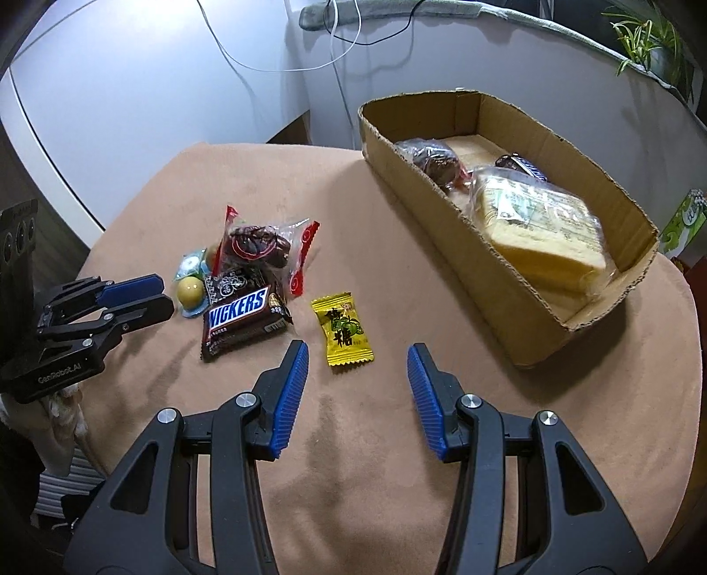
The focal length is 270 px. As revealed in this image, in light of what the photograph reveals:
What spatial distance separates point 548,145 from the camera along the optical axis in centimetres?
19.5

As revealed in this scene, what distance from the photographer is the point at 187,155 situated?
366 millimetres

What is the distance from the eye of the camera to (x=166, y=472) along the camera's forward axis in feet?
0.134

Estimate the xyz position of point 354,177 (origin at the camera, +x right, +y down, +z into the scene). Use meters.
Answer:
(-0.001, -0.101, 0.257)

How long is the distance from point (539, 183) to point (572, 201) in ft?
0.106

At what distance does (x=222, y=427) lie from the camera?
6.0 cm

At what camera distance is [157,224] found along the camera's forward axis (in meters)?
0.269

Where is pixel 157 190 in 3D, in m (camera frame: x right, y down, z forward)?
(-0.301, -0.135, 0.319)

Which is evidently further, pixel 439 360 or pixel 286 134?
pixel 286 134

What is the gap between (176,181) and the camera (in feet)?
1.051

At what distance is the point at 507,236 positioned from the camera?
0.152 metres

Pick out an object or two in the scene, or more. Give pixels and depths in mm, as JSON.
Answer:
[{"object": "dark wrapped bun", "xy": [433, 162], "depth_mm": 201}, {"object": "yellow candy", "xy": [345, 331], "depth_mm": 165}, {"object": "small dark bar", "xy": [519, 165], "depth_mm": 216}, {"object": "peach cloth", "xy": [442, 288], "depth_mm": 182}, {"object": "wrapped yellow cake slice", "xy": [539, 226], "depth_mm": 151}, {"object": "cardboard box", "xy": [508, 283], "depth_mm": 115}]

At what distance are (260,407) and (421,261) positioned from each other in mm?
154

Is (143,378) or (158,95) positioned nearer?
(143,378)

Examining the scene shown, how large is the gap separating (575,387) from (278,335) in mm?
208

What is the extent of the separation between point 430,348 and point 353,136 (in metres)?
0.712

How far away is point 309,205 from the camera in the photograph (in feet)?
0.792

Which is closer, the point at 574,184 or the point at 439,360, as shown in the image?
the point at 439,360
